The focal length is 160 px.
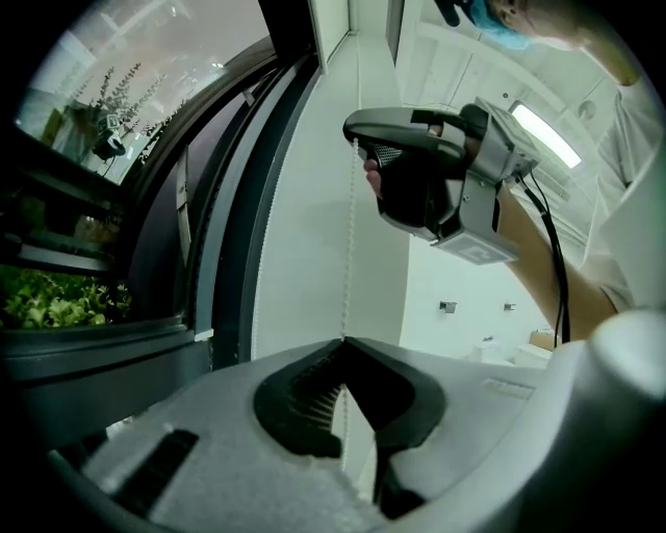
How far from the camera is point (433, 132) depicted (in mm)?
88

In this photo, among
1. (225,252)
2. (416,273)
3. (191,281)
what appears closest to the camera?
(191,281)

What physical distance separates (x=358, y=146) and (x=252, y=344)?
29.8 cm

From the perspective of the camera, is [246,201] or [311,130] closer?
[246,201]

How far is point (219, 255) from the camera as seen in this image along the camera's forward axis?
18.6 cm

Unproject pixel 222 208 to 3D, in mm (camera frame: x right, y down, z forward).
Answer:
(-153, -77, 179)

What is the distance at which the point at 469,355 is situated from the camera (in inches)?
56.26

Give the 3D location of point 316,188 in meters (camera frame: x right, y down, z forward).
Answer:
(-0.031, -0.127, 0.243)

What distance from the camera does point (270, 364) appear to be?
67 millimetres

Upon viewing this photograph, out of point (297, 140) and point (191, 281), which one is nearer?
point (191, 281)

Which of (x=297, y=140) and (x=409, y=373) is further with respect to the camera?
(x=297, y=140)

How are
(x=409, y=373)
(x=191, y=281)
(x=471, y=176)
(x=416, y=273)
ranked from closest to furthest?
(x=409, y=373)
(x=471, y=176)
(x=191, y=281)
(x=416, y=273)

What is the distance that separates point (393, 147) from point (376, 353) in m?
0.159

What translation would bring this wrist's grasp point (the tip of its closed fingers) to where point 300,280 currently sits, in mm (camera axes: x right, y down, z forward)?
(-61, -31, 119)

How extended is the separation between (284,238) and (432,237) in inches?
7.94

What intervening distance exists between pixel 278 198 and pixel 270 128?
14.6 centimetres

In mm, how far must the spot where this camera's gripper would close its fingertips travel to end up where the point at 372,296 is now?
117

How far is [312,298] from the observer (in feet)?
0.738

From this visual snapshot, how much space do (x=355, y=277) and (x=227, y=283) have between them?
7.31 inches

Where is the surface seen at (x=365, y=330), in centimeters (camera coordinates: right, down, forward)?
(4.4, 9.4, 21.5)

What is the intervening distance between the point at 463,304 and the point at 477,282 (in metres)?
0.333

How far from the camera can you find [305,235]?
0.774 feet

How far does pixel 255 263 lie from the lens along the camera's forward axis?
0.720 feet

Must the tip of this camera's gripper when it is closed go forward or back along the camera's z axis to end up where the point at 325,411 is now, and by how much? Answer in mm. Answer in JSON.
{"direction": "back", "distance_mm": 36}

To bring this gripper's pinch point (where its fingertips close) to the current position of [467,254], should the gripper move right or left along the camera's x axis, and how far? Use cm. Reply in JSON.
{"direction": "right", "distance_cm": 10.8}

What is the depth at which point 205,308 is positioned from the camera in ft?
0.546

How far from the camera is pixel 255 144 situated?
0.223m
